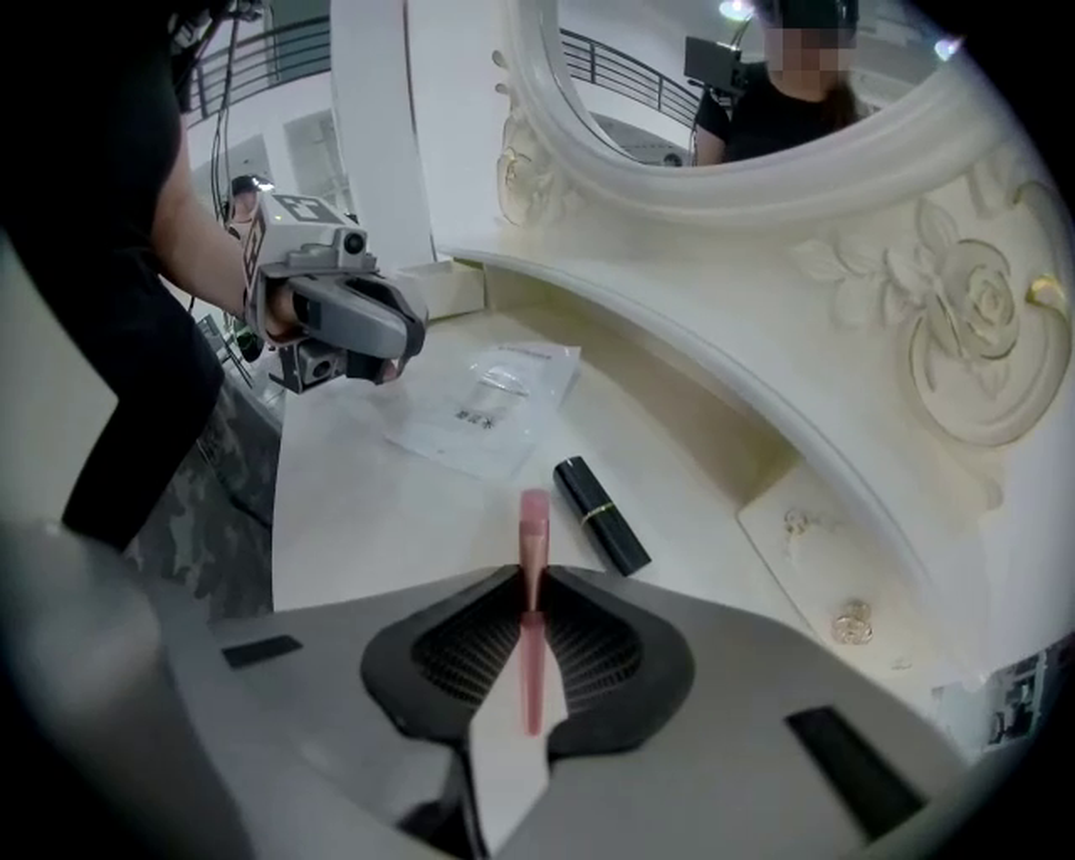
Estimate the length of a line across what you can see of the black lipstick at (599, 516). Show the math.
True size ~ 7.4 cm
Edges: (562, 460), (636, 571)
Apparent size = sqrt((636 - 562)**2 + (571 - 460)**2) = 133 px
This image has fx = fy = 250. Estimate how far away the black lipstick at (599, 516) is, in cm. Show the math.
Distance = focal length * true size / apparent size = 250 * 7.4 / 133 = 13.9 cm
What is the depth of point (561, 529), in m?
0.146
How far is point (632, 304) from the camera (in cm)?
14.4
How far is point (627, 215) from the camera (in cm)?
20.5
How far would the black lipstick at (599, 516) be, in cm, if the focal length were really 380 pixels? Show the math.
Distance = focal length * true size / apparent size = 380 * 7.4 / 133 = 21.1 cm
